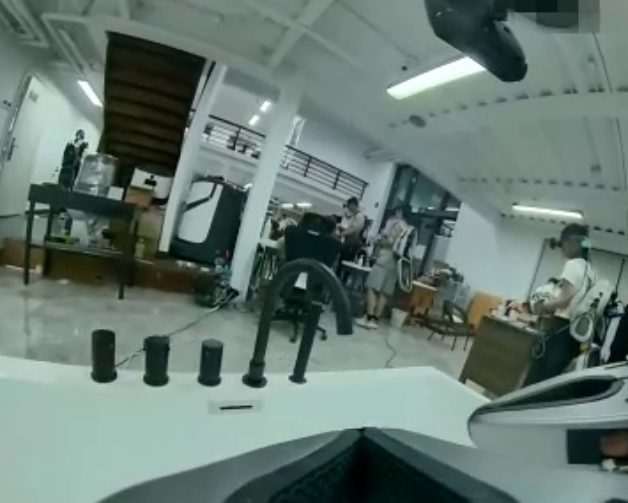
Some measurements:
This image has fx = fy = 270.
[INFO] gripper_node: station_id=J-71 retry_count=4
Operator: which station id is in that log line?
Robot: The station id is J-71.
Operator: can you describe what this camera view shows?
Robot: A wide-angle view of a white-walled workshop with a white tub-like edge and black faucet fittings up front, and several people standing near desks and tables behind it.
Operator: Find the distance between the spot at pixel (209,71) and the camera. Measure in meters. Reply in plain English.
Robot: 3.05 m, roughly.
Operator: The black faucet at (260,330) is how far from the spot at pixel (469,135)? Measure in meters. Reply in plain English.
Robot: Approximately 3.57 m.
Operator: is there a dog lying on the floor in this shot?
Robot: No, no dog in view.
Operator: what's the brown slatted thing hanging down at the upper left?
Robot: It looks like the underside of a dark brown staircase.
